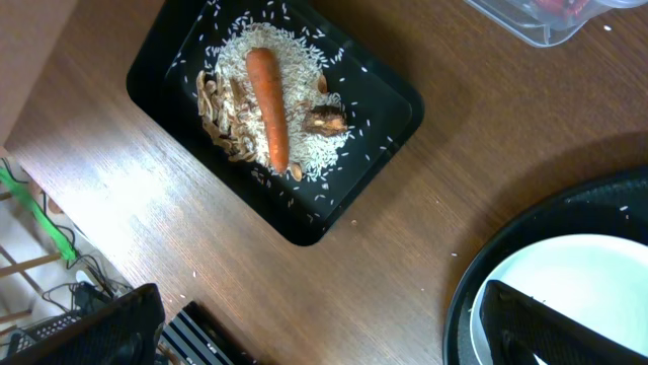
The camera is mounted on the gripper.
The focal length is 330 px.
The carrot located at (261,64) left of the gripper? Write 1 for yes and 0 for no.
1
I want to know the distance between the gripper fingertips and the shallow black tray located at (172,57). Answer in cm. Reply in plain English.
Straight-line range from the fingertips to the shallow black tray located at (172,57): 37.0cm.
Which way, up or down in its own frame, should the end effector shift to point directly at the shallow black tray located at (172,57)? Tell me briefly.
Go up.
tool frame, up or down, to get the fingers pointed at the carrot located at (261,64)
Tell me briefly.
It's up.
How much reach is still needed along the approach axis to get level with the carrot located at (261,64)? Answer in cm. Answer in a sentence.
In the pointing direction, the distance still to close between the jaws and the carrot located at (261,64) is 26.6cm.
